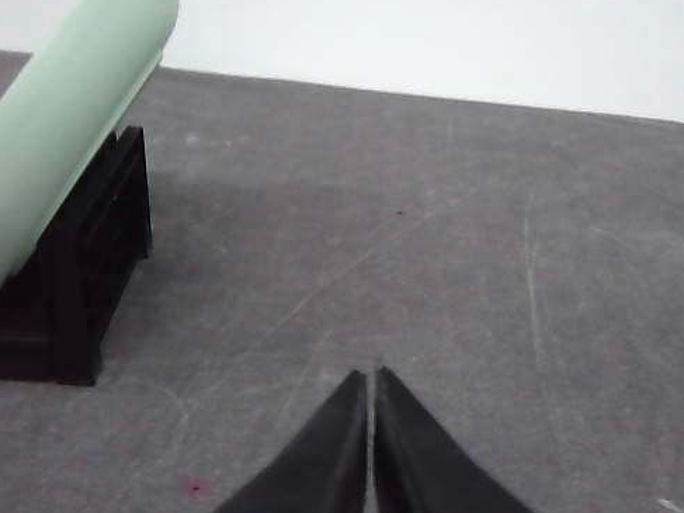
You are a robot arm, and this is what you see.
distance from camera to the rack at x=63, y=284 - 10.5 in.
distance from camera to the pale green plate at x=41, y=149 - 8.3 in.
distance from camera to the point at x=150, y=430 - 10.8 in.
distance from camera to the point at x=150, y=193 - 17.6 in.
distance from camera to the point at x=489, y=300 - 14.9 in.
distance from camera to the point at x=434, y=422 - 4.0 in.
